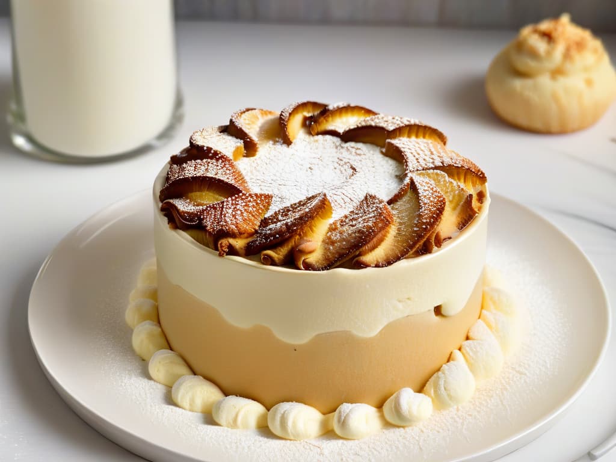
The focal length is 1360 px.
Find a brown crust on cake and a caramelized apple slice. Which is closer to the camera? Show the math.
Brown crust on cake: pixel (309, 219), depth: about 56.3 cm
Caramelized apple slice: pixel (390, 130), depth: about 63.2 cm
Comparison: 56.3 < 63.2
Closer to the camera: brown crust on cake
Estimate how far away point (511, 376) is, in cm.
60.2
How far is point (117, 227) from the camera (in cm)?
70.6
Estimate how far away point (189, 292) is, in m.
0.596
